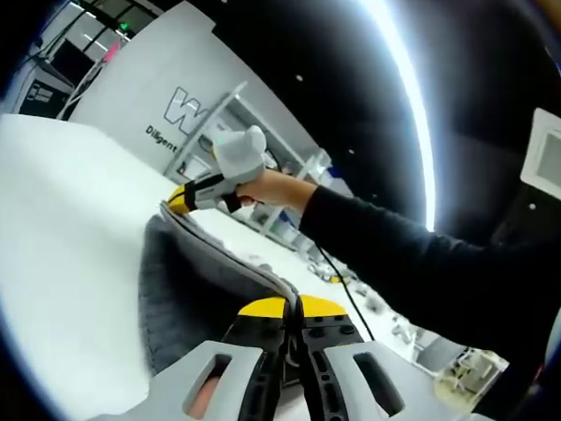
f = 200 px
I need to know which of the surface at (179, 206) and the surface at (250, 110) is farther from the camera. surface at (250, 110)
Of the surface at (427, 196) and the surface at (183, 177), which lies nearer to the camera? surface at (183, 177)
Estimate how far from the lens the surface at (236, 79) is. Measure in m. 2.39
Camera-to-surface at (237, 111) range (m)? 2.32
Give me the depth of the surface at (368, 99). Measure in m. 2.18
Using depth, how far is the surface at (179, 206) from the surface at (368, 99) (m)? 2.78
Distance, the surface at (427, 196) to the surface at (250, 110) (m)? 3.05
